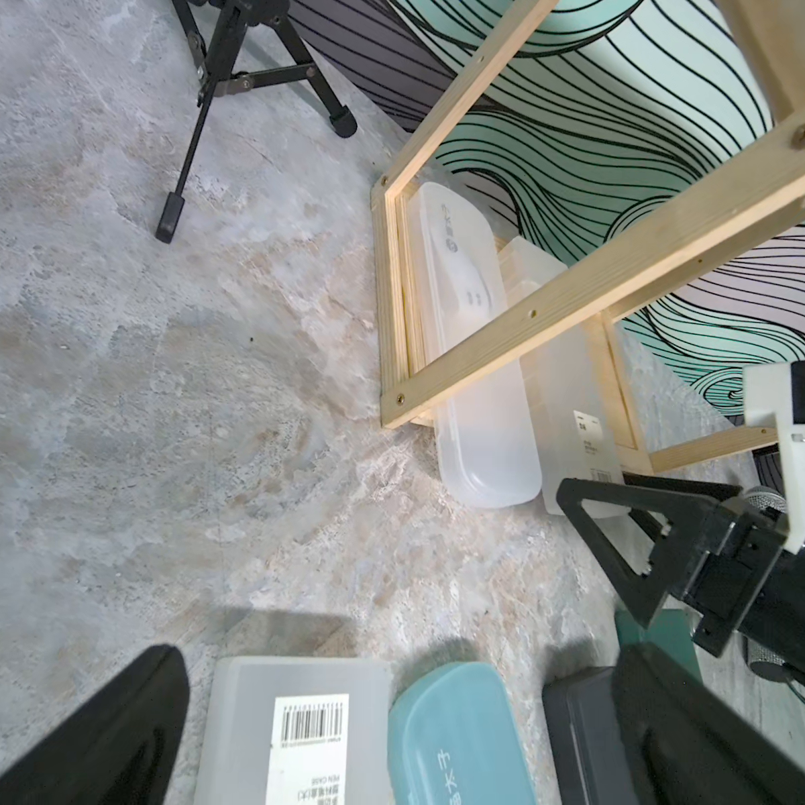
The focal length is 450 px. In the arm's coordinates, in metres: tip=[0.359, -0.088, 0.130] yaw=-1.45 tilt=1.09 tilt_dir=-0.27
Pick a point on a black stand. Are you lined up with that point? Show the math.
Black stand: at (210, 62)
Spot straight below the gripper: (223, 667)
Error right in the picture ≈ -0.069 m
Error up in the picture ≈ 0.266 m
Picture right, in the arm's axes = (cos(yaw), sin(yaw)) = (cos(-1.45), sin(-1.45)) = (0.121, -0.993)
Picture up, in the arm's axes = (-sin(yaw), cos(yaw)) = (0.993, 0.121)
Move = error right × picture right + error up × picture up = -0.069 × (0.121, -0.993) + 0.266 × (0.993, 0.121) = (0.256, 0.101) m
New position = tip + move = (0.359, -0.088) + (0.256, 0.101) = (0.615, 0.013) m
Length of the move = √(0.256² + 0.101²) = 0.275 m
Lined up (within 0.02 m)? 0.275 ≥ 0.02, so no
